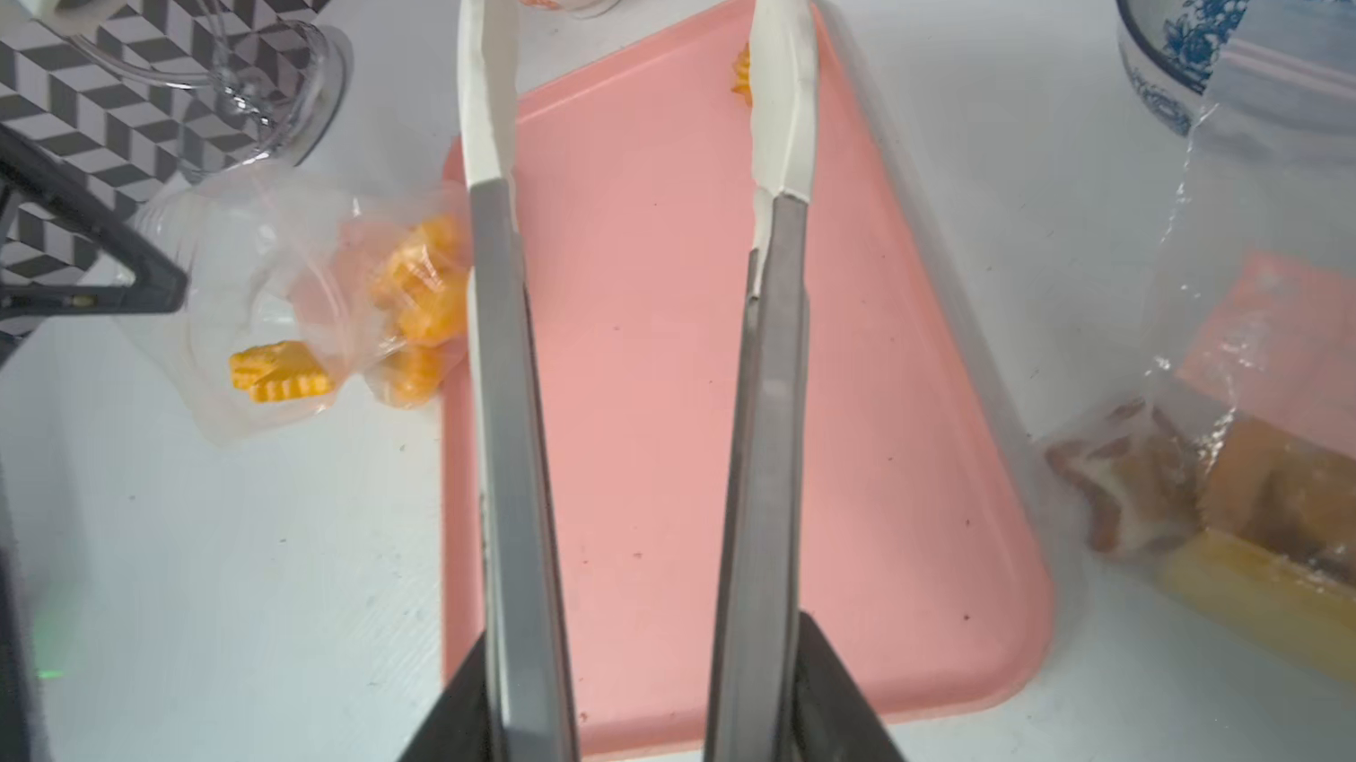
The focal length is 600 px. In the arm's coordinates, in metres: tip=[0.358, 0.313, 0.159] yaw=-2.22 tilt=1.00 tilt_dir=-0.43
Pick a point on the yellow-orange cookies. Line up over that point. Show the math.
Yellow-orange cookies: at (416, 282)
Spot straight below the gripper: (613, 654)
Gap right in the picture: about -0.131 m
Gap up in the picture: about 0.146 m
Picture right, in the arm's axes = (cos(yaw), sin(yaw)) = (cos(-2.22), sin(-2.22)) = (-0.605, -0.797)
Picture up, in the arm's axes = (-sin(yaw), cos(yaw)) = (0.797, -0.605)
Move = gap right * picture right + gap up * picture up = -0.131 * (-0.605, -0.797) + 0.146 * (0.797, -0.605) = (0.196, 0.016) m
Target = tip + move = (0.358, 0.313) + (0.196, 0.016) = (0.554, 0.329) m
Distance to move = sqrt(0.196^2 + 0.016^2) = 0.197 m
Lined up already (within 0.02 m)? 0.197 >= 0.02, so no
